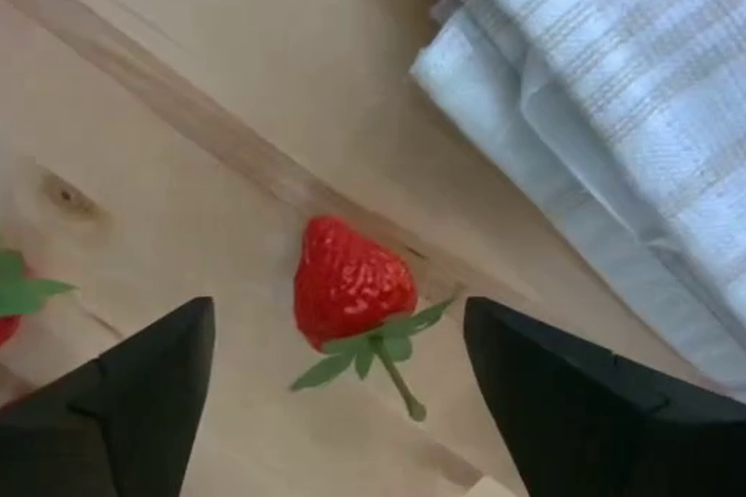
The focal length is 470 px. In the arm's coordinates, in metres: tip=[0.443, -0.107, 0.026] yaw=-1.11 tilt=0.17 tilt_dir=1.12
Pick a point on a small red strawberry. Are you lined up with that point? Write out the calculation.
Small red strawberry: pixel (352, 285)
Where the gripper would land: (352, 315)
Error right in the picture ~ 0.000 m
Error up in the picture ~ 0.007 m
Picture right, in the arm's axes = (cos(yaw), sin(yaw)) = (cos(-1.11), sin(-1.11)) = (0.445, -0.896)
Picture up, in the arm's axes = (-sin(yaw), cos(yaw)) = (0.896, 0.445)
Move = error right * picture right + error up * picture up = 0.000 * (0.445, -0.896) + 0.007 * (0.896, 0.445) = (0.006, 0.003) m
New position = tip + move = (0.443, -0.107) + (0.006, 0.003) = (0.449, -0.104) m
Distance to move = sqrt(0.006**2 + 0.003**2) = 0.007 m
Lined up (within 0.02 m)? 0.007 < 0.02, so yes
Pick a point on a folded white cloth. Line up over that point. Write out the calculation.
Folded white cloth: pixel (655, 125)
Where the gripper would land: (352, 315)
Error right in the picture ~ 0.064 m
Error up in the picture ~ 0.044 m
Picture right, in the arm's axes = (cos(yaw), sin(yaw)) = (cos(-1.11), sin(-1.11)) = (0.445, -0.896)
Picture up, in the arm's axes = (-sin(yaw), cos(yaw)) = (0.896, 0.445)
Move = error right * picture right + error up * picture up = 0.064 * (0.445, -0.896) + 0.044 * (0.896, 0.445) = (0.068, -0.038) m
New position = tip + move = (0.443, -0.107) + (0.068, -0.038) = (0.511, -0.145) m
Distance to move = sqrt(0.068**2 + (-0.038)**2) = 0.078 m
Already lined up (within 0.02 m)? 0.078 >= 0.02, so no
